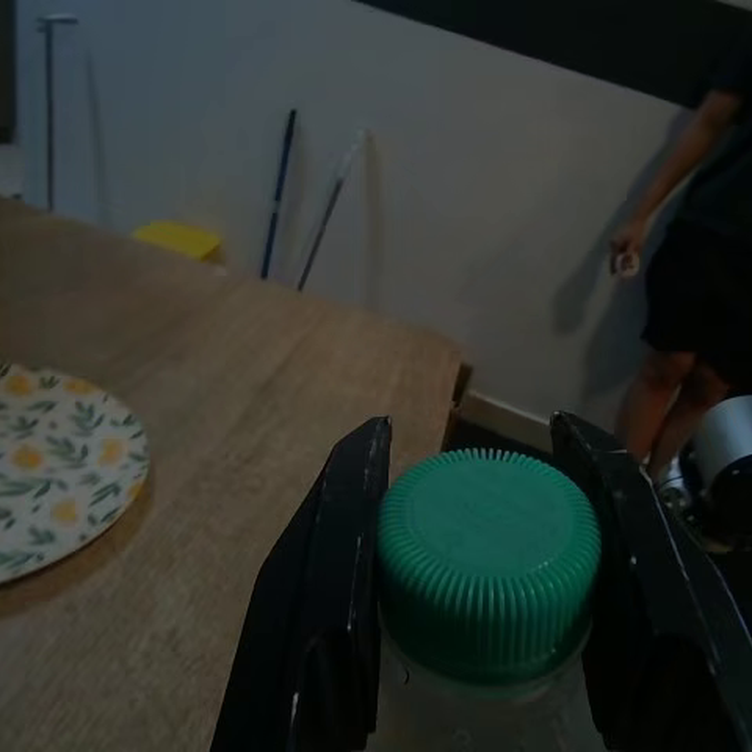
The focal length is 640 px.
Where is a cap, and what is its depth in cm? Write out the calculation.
Location: (489, 555)
Endpoints: (480, 686), (496, 450)
Size in pixels = sqrt((496 - 480)**2 + (686 - 450)**2) = 237 px
Real size ~ 2.8 cm
Depth = focal length * real size / size in pixels = 640 * 2.8 / 237 = 7.6 cm
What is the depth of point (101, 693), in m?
0.246
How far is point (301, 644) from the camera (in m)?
0.063
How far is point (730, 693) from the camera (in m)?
0.059
